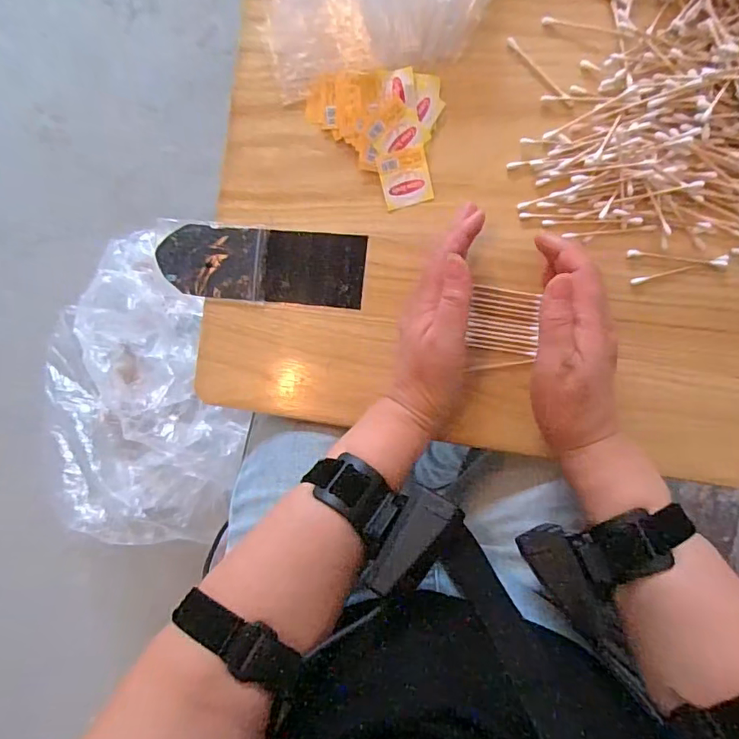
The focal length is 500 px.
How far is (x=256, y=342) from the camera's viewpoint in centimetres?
41.1

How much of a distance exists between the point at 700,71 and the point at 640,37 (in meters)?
0.05

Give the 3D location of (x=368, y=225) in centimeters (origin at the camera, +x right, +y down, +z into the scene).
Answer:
(-0.1, -11.9, 40.9)

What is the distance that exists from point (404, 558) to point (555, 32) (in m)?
0.40

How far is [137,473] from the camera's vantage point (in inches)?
31.87

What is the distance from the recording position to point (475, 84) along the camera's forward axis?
15.41 inches

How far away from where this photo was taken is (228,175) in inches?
16.56

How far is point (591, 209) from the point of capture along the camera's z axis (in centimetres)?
38.1

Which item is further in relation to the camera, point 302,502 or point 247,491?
point 247,491

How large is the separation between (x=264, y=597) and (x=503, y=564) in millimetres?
201

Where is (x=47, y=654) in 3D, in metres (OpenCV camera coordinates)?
(-0.575, 0.509, 0.885)

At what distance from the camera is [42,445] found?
37.98 inches

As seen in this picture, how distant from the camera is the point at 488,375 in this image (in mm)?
403

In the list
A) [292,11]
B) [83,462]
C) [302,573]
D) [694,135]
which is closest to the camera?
[302,573]

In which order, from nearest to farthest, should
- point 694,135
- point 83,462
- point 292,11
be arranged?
point 694,135, point 292,11, point 83,462

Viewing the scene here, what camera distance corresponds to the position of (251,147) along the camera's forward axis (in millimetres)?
414

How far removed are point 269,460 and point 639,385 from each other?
30.7 centimetres

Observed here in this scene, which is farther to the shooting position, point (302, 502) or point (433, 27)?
point (433, 27)

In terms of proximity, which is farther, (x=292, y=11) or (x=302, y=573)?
(x=292, y=11)

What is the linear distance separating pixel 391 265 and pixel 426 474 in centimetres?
40.8

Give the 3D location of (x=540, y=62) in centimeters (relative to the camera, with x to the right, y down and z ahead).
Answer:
(13.2, -23.8, 38.3)

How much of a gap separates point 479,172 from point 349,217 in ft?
0.36

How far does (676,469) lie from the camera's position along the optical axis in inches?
14.90
